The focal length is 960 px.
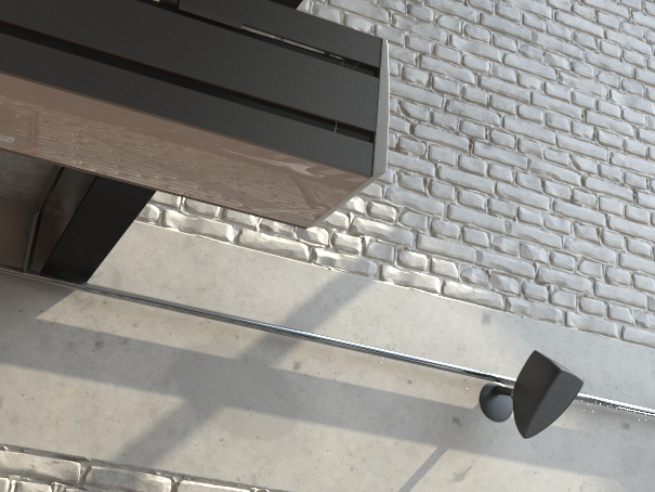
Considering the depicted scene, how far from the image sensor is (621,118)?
425 centimetres

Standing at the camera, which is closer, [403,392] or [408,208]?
[403,392]

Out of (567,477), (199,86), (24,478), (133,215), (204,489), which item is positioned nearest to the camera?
(199,86)

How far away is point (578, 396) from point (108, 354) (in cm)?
174

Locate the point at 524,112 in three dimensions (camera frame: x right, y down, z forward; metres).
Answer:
(0.81, -0.55, 4.00)

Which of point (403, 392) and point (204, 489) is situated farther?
point (403, 392)

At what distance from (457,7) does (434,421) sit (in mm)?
1739

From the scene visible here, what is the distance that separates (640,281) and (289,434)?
1.70 m

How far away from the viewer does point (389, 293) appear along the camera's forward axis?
11.3ft

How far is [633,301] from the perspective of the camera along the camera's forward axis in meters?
3.93

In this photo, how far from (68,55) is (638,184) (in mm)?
3829

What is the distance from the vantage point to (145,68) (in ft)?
2.12

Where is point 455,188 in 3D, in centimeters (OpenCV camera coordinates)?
(49, -22, 373)

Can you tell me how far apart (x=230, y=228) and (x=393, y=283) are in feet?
2.10

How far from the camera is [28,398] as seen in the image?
2786 mm

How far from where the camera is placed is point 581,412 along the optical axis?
3649 mm

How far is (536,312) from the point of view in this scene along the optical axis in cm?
371

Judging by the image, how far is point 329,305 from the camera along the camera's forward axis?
131 inches

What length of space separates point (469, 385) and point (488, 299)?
35 cm

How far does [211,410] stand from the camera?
3022mm

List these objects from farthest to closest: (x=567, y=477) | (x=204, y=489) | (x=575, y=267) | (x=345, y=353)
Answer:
(x=575, y=267) > (x=567, y=477) > (x=345, y=353) > (x=204, y=489)

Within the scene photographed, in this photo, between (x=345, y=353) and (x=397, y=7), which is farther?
(x=397, y=7)

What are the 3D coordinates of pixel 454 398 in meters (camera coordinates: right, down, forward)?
(0.45, 0.54, 3.43)
